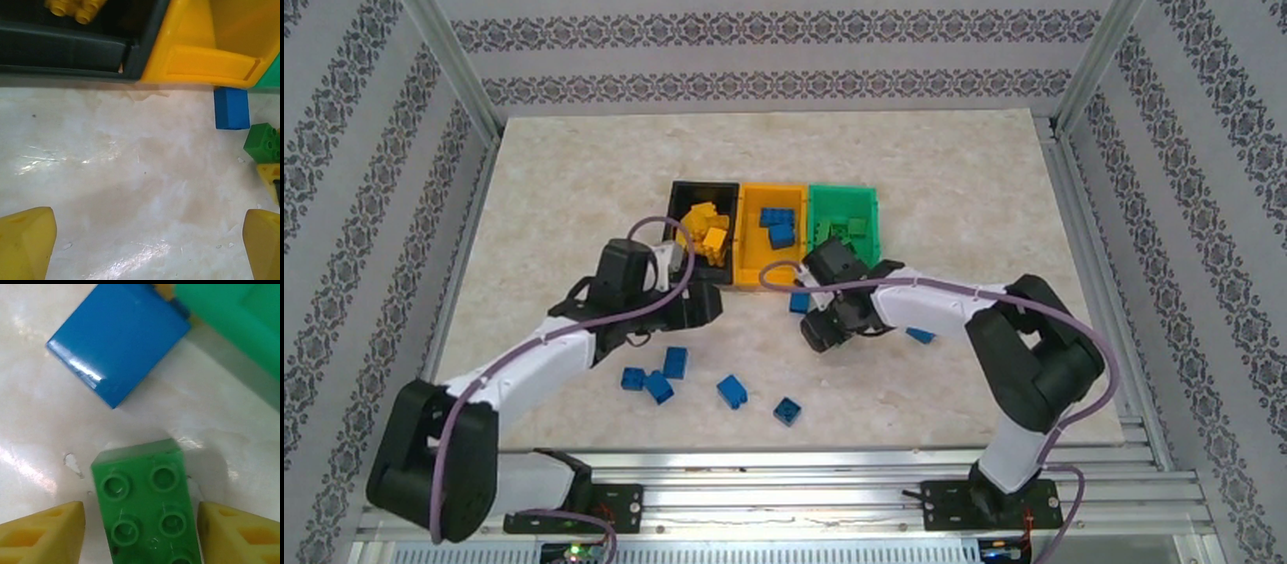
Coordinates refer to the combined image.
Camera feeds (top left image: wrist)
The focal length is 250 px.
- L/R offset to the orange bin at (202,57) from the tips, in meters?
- From here, 0.037 meters to the right.
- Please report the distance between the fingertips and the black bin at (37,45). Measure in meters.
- Distance is 0.097 meters.
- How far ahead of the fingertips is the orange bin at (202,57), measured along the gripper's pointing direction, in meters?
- About 0.112 meters, forward only.
